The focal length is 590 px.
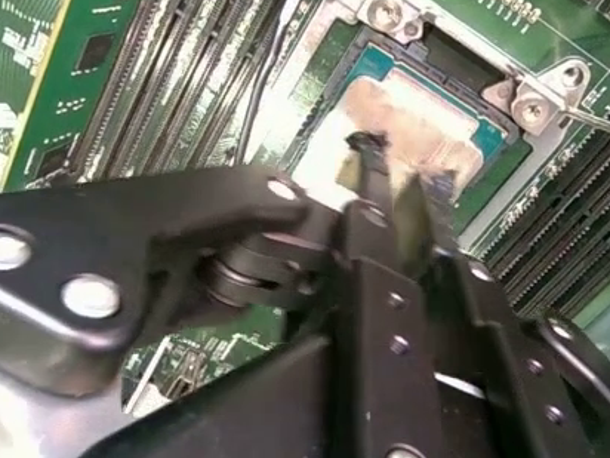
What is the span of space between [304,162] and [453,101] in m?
0.044

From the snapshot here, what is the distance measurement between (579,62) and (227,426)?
0.132 metres

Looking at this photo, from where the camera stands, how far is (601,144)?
6.18 inches

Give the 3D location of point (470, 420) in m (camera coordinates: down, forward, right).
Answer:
(0.028, 0.084, 0.024)

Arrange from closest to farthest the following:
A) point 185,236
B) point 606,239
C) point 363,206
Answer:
point 185,236 → point 363,206 → point 606,239

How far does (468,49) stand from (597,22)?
0.033 meters

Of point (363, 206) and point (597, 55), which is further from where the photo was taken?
point (597, 55)

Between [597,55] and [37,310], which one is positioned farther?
[597,55]

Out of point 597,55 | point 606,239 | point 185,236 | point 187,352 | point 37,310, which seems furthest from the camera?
point 187,352

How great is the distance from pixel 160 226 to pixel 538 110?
0.109 meters

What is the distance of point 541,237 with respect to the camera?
0.174 m

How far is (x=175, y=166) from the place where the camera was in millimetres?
174

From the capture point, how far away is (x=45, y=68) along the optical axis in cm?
13.3

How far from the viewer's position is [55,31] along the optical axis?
0.128 meters

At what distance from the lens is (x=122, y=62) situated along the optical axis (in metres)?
0.158

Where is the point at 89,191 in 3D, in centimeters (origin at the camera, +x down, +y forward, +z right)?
(-0.5, 8.5, -3.0)

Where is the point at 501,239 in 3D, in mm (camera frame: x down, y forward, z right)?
(3, 176, 60)

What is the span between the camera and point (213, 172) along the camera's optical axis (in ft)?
0.350

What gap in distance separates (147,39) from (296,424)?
0.120 meters

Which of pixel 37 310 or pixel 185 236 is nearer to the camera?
pixel 37 310

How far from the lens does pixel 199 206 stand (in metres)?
0.096

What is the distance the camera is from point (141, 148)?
17.2cm

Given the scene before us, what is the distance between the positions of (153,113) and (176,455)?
12.4cm
